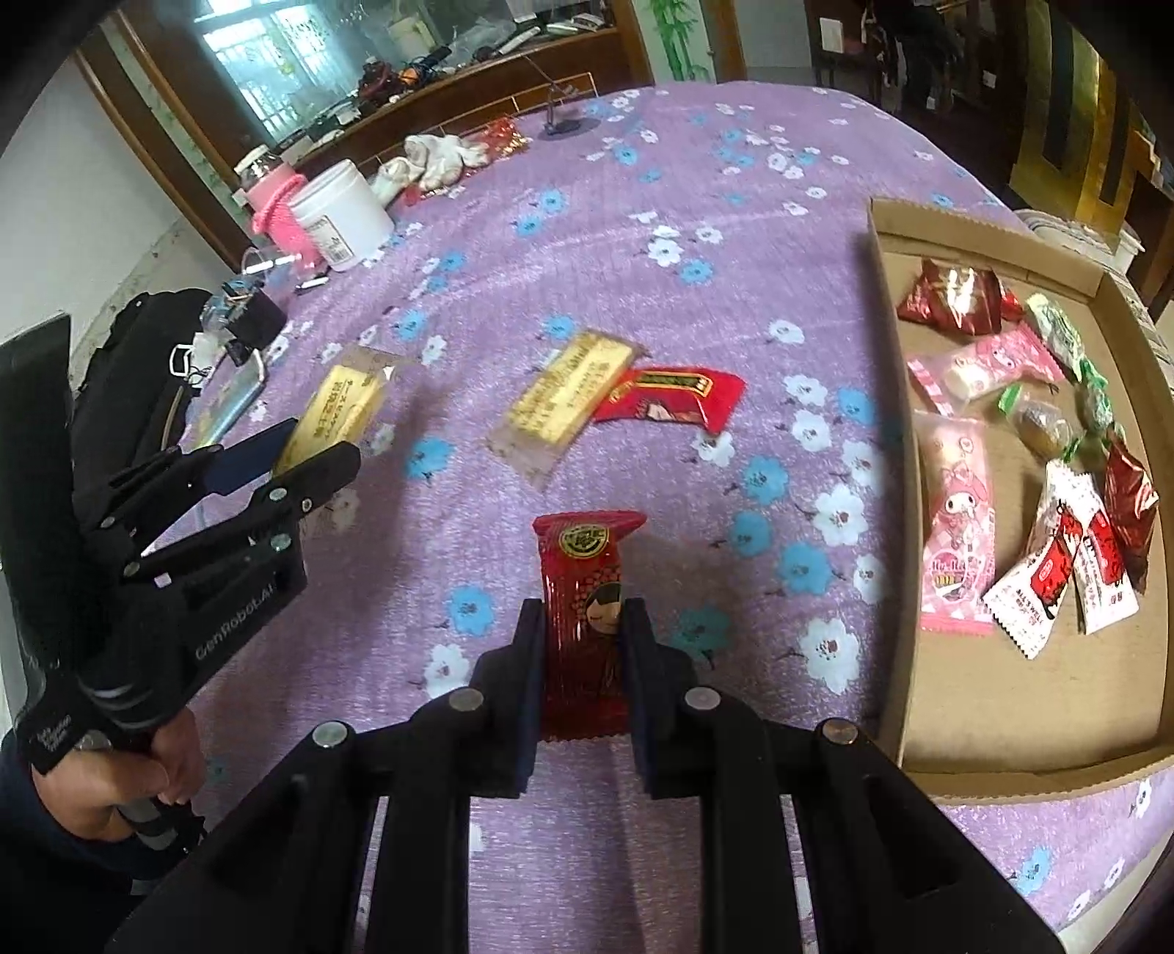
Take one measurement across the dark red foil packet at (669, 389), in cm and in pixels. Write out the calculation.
Physical size ≈ 2.3 cm
Edges: (666, 420), (672, 368)
Apparent size = √((672 - 666)² + (420 - 368)²) = 52 px
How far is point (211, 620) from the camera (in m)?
0.085
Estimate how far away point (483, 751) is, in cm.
6.8
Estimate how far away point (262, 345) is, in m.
0.371
